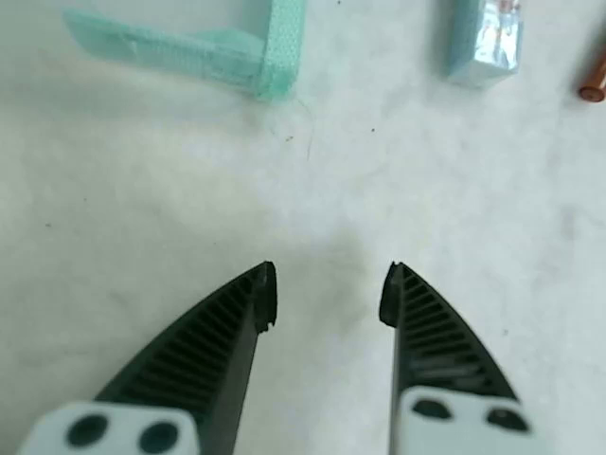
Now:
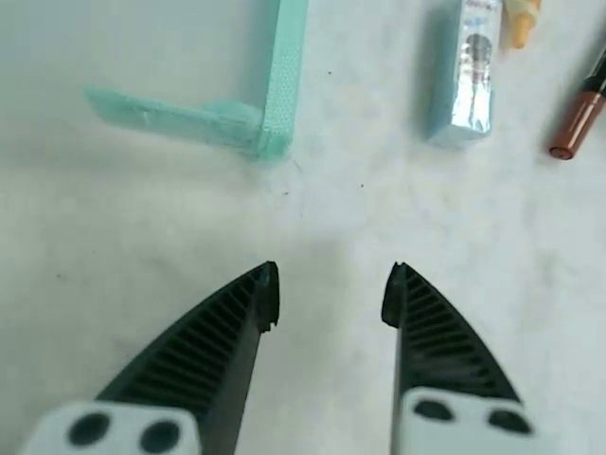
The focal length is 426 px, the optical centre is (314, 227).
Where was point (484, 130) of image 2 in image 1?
[510, 67]
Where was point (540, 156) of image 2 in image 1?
[568, 98]
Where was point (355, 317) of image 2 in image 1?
[364, 265]
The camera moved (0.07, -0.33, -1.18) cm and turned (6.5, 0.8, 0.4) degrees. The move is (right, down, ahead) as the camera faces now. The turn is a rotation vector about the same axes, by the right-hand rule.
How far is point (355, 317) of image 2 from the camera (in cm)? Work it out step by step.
Same point in image 1: (364, 265)
Lens distortion: small
Without the rotation = (364, 265) rotated by (-6.5, -0.8, -0.4) degrees = (359, 314)
Shift in x = 359 - 355 = 4 px, too small to triangulate
Estimated depth ~ 18.1 cm
